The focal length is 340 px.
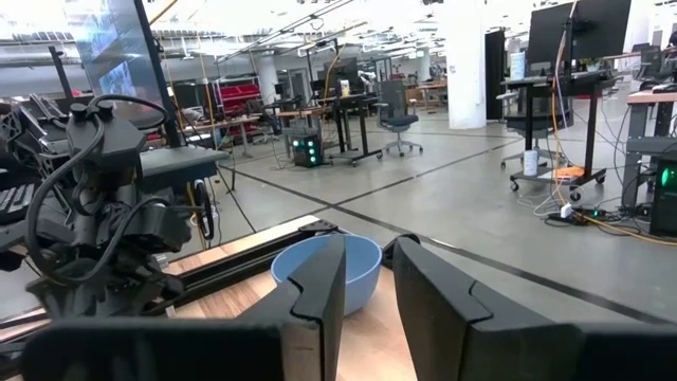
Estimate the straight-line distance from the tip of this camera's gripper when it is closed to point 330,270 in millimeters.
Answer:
33

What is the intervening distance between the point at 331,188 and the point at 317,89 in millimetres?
1951

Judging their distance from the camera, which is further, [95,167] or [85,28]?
[85,28]

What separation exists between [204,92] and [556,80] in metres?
4.902

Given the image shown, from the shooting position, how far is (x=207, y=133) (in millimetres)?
5694

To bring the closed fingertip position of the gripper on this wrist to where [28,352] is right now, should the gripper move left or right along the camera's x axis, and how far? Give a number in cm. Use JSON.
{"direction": "left", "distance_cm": 4.2}

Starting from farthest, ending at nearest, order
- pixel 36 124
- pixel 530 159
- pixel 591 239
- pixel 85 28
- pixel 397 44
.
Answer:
1. pixel 397 44
2. pixel 530 159
3. pixel 591 239
4. pixel 85 28
5. pixel 36 124

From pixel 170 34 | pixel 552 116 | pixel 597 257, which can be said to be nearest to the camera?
pixel 597 257

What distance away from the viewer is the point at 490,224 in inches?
104.10

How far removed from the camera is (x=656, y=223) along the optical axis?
2150 mm

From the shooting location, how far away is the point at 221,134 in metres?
6.034

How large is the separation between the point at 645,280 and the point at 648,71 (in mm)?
4369

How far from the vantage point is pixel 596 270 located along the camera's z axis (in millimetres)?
1927

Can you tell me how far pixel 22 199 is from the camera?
3.022 feet

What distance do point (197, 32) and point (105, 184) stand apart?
5.811 meters

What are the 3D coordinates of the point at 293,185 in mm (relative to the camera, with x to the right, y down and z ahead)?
(-565, -73, 4338)

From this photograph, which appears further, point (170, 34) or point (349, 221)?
point (170, 34)

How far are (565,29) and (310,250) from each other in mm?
2915

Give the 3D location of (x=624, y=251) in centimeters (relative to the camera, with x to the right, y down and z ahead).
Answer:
(173.2, 36.2, 206.1)

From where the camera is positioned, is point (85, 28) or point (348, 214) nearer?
point (85, 28)

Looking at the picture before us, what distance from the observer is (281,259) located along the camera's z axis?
48.6cm

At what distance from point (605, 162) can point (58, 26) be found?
640.7 centimetres

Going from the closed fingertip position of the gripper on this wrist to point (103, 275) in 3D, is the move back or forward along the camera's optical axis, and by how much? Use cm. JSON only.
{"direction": "forward", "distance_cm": 20.7}

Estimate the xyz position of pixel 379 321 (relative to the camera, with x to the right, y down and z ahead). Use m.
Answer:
(0.052, 0.165, 0.437)

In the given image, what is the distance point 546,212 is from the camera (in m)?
2.701

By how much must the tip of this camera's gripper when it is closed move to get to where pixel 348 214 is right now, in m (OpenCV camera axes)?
(0.084, 0.194, 3.119)

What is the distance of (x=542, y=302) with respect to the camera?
1748mm
